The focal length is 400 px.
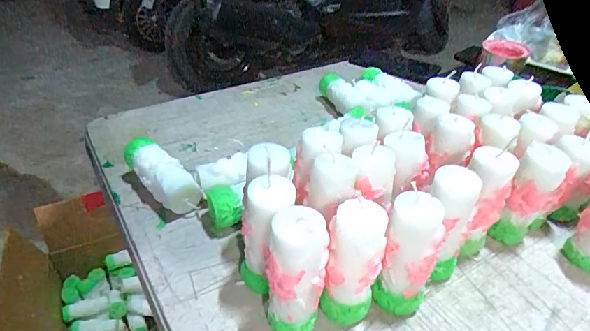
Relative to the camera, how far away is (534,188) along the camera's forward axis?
0.366m

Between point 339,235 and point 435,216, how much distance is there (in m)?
0.072

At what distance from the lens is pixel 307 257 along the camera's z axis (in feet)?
0.876

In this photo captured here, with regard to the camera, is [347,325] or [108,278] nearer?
[347,325]

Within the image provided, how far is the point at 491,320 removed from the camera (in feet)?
1.112

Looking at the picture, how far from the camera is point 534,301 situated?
0.357 meters

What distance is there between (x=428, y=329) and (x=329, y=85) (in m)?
0.384

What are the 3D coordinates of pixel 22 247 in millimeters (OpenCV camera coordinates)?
(-821, 247, 1203)

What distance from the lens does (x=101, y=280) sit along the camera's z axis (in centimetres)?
115.7

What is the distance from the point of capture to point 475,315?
343mm

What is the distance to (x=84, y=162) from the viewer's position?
177.9 cm

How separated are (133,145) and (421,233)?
330 millimetres

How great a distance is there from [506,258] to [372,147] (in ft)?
0.599

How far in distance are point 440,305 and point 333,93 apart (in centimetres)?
34.7

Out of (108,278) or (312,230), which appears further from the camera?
(108,278)

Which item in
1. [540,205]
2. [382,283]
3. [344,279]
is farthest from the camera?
[540,205]

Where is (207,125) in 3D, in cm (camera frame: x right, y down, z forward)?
(-12.4, -5.7, 57.0)

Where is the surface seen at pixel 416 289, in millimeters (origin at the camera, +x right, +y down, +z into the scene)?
(96, 98, 316)

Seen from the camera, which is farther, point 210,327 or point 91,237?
point 91,237

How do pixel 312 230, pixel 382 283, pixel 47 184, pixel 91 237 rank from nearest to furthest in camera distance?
pixel 312 230
pixel 382 283
pixel 91 237
pixel 47 184

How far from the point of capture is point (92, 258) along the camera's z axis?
3.840ft

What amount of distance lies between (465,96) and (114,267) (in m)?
1.067

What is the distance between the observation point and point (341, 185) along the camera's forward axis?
0.326 meters
